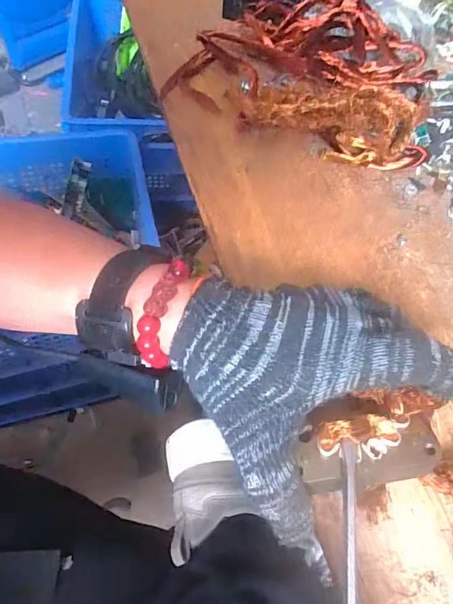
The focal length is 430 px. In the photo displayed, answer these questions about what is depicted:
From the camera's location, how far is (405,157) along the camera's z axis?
0.367m

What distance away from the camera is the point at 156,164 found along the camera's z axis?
1.001 m

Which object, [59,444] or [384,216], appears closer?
[384,216]

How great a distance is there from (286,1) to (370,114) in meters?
0.165

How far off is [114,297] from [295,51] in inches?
11.99

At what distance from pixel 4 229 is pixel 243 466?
0.207m

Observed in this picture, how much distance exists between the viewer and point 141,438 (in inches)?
35.37

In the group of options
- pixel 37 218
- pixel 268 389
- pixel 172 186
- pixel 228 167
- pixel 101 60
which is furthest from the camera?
pixel 101 60

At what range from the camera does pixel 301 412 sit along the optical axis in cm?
21.9

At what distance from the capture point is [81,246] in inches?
10.95

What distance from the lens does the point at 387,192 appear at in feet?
1.190

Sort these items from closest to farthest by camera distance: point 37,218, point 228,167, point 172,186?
point 37,218
point 228,167
point 172,186

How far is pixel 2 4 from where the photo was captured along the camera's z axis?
1.228m

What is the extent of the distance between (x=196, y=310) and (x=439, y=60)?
0.393 meters

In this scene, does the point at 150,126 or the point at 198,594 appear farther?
the point at 150,126

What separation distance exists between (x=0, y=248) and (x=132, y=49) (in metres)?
1.052

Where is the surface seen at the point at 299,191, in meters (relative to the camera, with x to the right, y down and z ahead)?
(0.061, -0.093, 0.356)

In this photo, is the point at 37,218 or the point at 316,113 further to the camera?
the point at 316,113

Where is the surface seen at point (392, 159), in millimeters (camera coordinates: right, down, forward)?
(145, -124, 367)

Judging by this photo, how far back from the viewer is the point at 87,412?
36.11 inches

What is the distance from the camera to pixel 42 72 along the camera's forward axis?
55.59 inches

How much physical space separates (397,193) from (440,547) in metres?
0.261

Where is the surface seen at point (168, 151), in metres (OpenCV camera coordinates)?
(-0.132, -0.341, 0.975)
